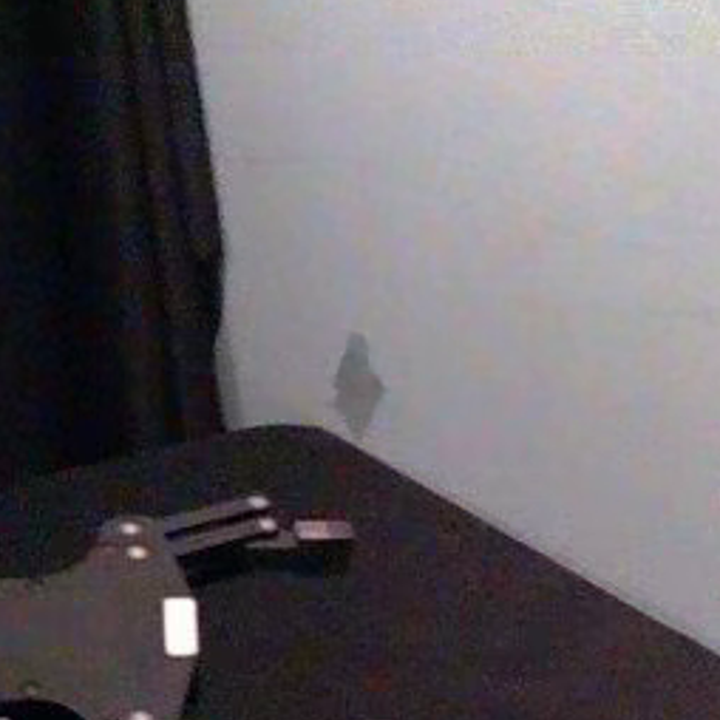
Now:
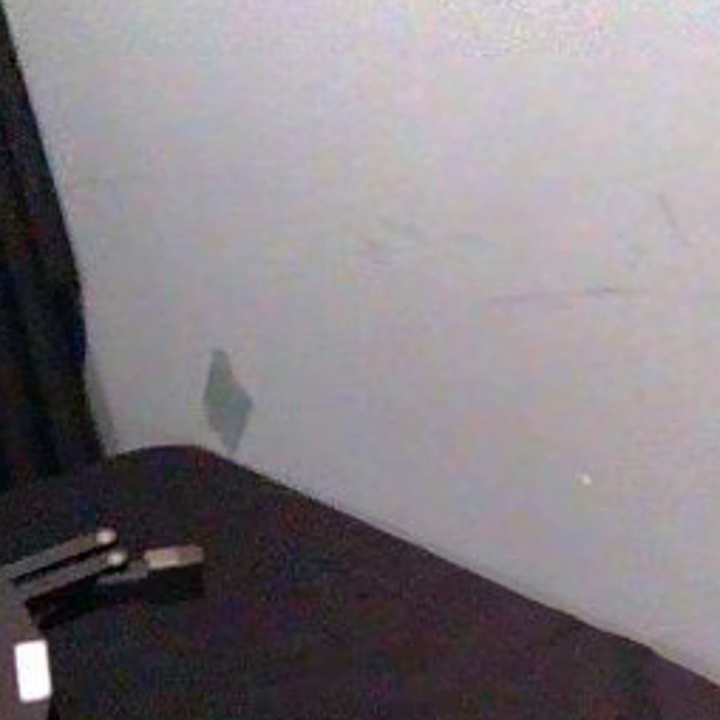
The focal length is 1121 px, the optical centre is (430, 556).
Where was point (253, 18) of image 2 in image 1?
[436, 8]
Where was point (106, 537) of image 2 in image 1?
[257, 503]
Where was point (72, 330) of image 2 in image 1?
[211, 303]
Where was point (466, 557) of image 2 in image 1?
[588, 568]
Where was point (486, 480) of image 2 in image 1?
[619, 492]
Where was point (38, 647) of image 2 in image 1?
[187, 604]
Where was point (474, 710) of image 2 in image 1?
out of view
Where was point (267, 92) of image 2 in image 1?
[441, 83]
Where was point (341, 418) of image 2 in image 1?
[475, 415]
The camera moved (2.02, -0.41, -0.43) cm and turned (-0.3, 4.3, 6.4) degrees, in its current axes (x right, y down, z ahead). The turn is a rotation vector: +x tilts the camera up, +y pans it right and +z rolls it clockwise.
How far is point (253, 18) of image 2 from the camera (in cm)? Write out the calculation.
Same point in image 1: (436, 8)
Lens distortion: small
With the camera's turn undone = (436, 8) rotated by (0.3, -4.3, -6.4) degrees = (290, 6)
Disparity in x = 290 - 253 = 37 px
Pixels from centre = 290 - 430 = -140 px
Depth = (focal length × move right - pixels from centre × move ahead) / disparity = (1121 × 2.02 - (-140) × (-0.43)) / 37 = (2264.42 - 60.2) / 37 = 2204.22 / 37 = 59.6 cm
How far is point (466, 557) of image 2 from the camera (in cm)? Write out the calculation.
Same point in image 1: (588, 568)
Lens distortion: small
With the camera's turn undone = (588, 568) rotated by (0.3, -4.3, -6.4) degrees = (503, 549)
Disparity in x = 503 - 466 = 37 px
Pixels from centre = 503 - 430 = 73 px
Depth = (focal length × move right - pixels from centre × move ahead) / disparity = (1121 × 2.02 - 73 × (-0.43)) / 37 = (2264.42 - (-31.39)) / 37 = 2295.81 / 37 = 62.0 cm
